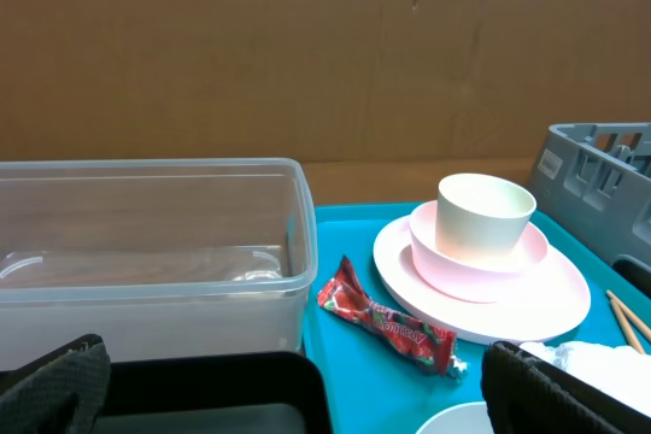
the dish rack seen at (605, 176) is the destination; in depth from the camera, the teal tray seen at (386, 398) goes farther
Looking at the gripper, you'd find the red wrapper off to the right in this shot.
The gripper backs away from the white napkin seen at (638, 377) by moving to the left.
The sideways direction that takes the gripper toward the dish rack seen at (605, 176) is right.
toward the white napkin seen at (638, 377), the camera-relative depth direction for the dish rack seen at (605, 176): closer
